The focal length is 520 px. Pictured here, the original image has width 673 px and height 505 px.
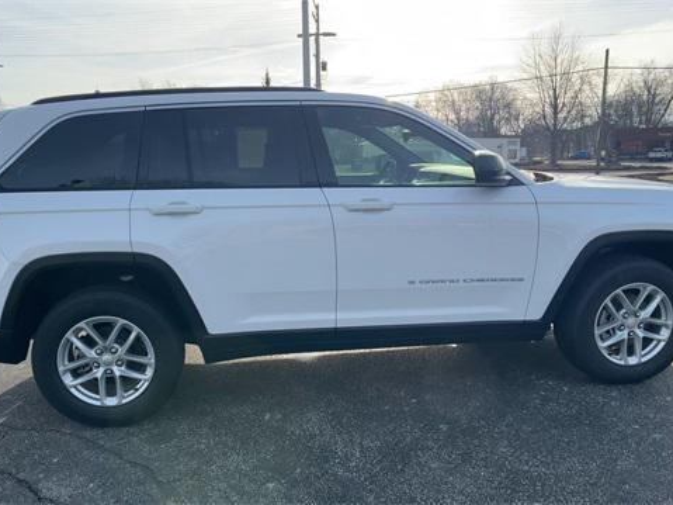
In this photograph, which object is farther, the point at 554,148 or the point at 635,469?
the point at 554,148

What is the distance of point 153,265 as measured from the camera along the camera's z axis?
2.99 meters

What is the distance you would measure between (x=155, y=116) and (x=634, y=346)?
3.50 metres

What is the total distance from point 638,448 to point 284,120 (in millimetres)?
2751

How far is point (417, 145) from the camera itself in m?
3.34

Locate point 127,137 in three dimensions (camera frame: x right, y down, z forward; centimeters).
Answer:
(-126, -69, 308)

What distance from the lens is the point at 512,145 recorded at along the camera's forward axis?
4993cm

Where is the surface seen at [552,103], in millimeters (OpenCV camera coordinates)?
(18230, -12579, 44768)

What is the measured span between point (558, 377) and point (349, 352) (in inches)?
62.2

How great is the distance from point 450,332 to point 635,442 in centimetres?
116

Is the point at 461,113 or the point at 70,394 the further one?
the point at 461,113

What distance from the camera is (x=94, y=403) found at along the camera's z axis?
10.3ft

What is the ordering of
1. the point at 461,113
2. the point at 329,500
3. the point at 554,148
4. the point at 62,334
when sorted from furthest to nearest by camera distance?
the point at 461,113 → the point at 554,148 → the point at 62,334 → the point at 329,500

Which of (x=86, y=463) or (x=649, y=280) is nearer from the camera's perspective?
(x=86, y=463)

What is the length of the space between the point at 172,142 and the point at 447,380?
8.12 ft

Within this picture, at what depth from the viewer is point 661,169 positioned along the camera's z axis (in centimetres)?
3823

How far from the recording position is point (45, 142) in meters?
3.00

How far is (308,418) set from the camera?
129 inches

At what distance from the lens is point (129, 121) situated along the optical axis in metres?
3.10

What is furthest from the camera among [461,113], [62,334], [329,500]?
[461,113]

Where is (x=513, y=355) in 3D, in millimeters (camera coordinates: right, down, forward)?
(1409, 818, 4219)

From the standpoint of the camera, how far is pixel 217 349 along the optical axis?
10.5 feet

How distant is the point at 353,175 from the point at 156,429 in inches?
77.7
